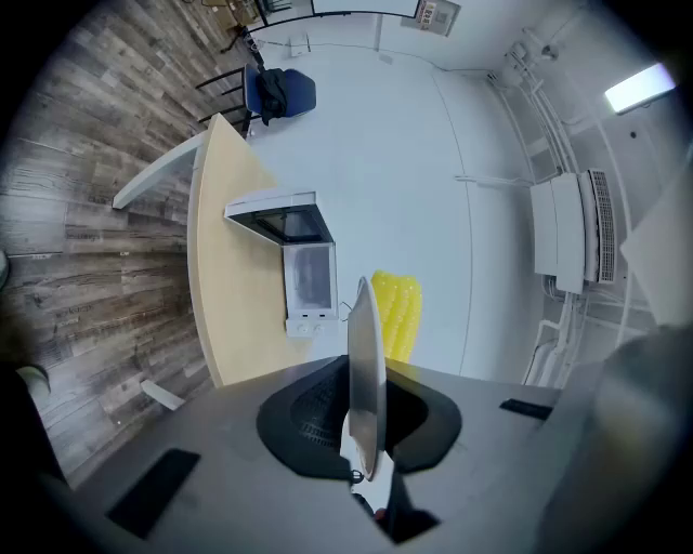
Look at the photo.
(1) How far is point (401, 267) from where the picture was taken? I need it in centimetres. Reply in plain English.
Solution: In this image, the depth of point (401, 267) is roughly 117.7 cm.
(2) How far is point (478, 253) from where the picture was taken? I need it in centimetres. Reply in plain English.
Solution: In this image, the depth of point (478, 253) is roughly 116.2 cm.
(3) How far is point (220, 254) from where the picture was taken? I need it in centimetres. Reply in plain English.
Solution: In this image, the depth of point (220, 254) is roughly 32.1 cm.
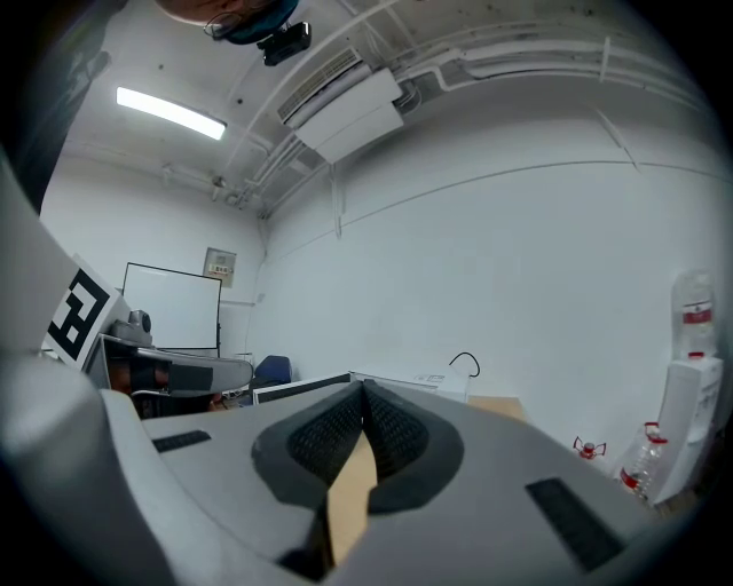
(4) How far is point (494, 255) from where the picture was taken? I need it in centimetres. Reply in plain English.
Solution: In this image, the depth of point (494, 255) is roughly 81.5 cm.
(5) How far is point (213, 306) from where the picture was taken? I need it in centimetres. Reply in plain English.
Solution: In this image, the depth of point (213, 306) is roughly 163.8 cm.
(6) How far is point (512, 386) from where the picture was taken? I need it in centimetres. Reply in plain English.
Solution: In this image, the depth of point (512, 386) is roughly 66.9 cm.
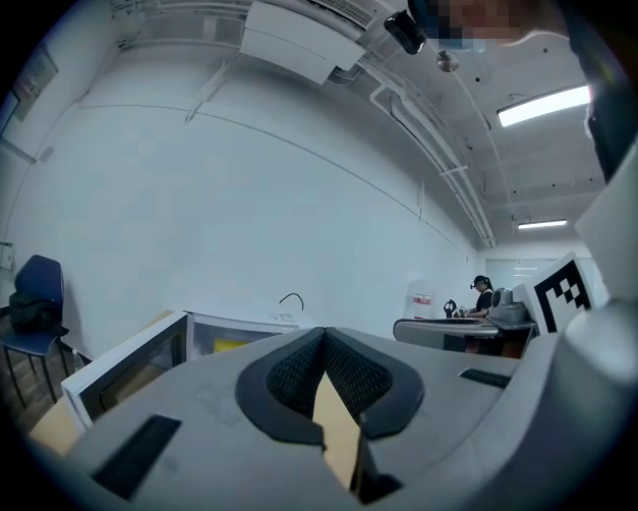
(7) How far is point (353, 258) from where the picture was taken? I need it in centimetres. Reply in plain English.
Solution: In this image, the depth of point (353, 258) is roughly 122.1 cm.
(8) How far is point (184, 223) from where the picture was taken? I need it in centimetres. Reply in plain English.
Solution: In this image, the depth of point (184, 223) is roughly 69.9 cm.
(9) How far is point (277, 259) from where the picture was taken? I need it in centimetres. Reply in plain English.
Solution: In this image, the depth of point (277, 259) is roughly 94.8 cm.
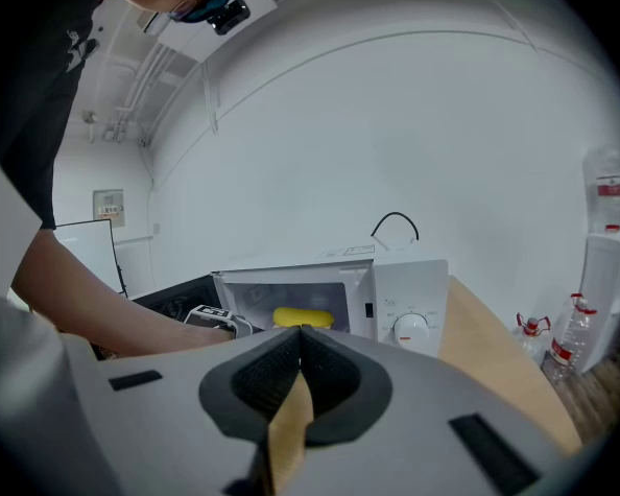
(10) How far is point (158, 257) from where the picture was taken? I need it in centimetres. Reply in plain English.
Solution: In this image, the depth of point (158, 257) is roughly 166.7 cm.
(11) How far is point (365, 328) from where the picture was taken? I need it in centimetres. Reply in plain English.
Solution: In this image, the depth of point (365, 328) is roughly 20.0 cm.
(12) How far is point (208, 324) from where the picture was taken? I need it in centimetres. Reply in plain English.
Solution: In this image, the depth of point (208, 324) is roughly 20.0 cm.
